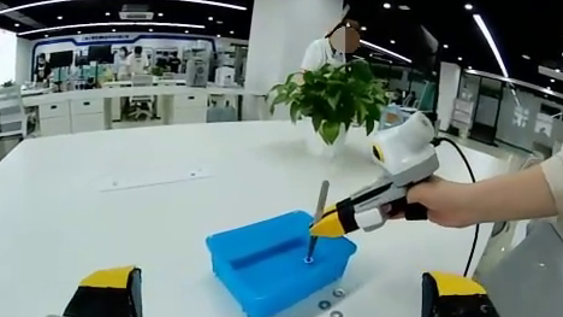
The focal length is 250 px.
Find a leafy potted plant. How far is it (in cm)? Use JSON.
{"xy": [341, 97], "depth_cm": 73.1}
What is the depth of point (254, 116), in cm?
348.9
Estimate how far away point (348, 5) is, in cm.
347.7
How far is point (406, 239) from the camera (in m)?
0.419
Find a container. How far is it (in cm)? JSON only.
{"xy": [259, 258], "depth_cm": 34.3}
